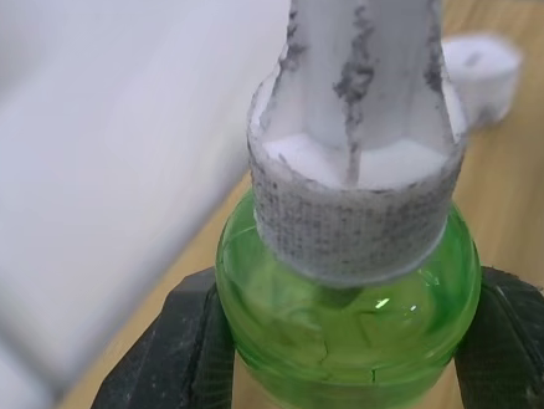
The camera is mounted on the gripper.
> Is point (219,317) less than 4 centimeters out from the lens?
No
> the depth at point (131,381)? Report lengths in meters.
~0.063 meters
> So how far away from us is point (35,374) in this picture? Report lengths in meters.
~0.222 meters
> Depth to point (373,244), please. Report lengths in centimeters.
~5.6 centimeters
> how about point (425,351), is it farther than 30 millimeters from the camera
Yes
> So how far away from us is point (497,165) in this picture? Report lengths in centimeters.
~28.7 centimeters
